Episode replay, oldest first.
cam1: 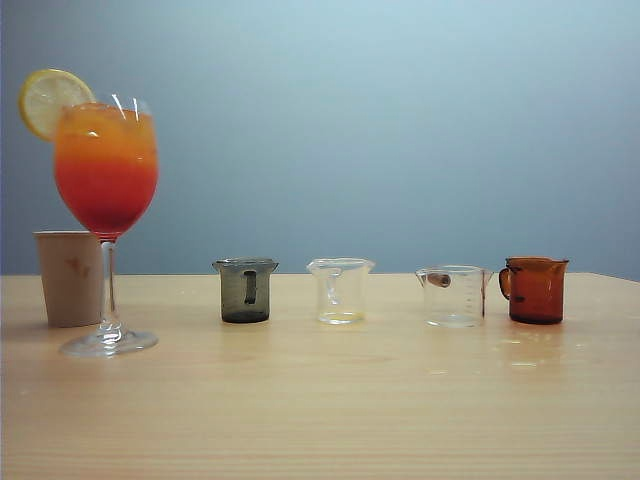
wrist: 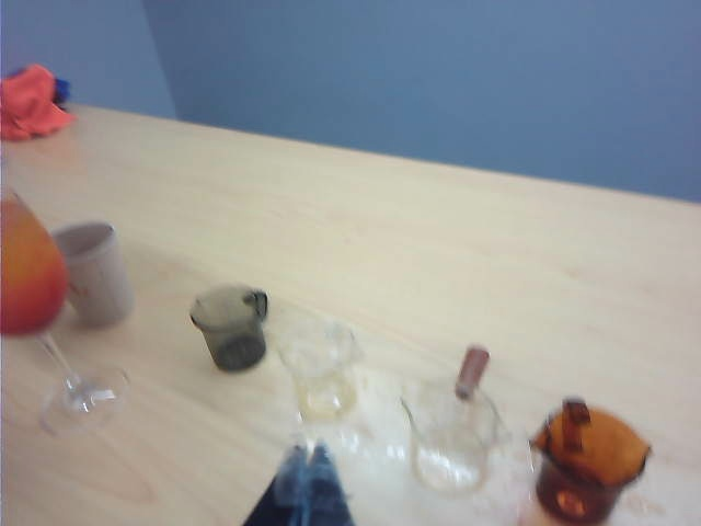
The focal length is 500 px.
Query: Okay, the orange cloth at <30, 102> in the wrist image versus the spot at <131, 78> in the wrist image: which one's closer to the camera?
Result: The orange cloth at <30, 102> in the wrist image
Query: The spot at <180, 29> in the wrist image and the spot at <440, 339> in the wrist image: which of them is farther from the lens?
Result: The spot at <180, 29> in the wrist image
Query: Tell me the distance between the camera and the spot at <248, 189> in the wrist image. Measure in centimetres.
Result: 74.6 cm
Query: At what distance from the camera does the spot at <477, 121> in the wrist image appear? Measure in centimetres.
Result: 175.1 cm
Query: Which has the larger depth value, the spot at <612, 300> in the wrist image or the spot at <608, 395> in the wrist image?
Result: The spot at <612, 300> in the wrist image
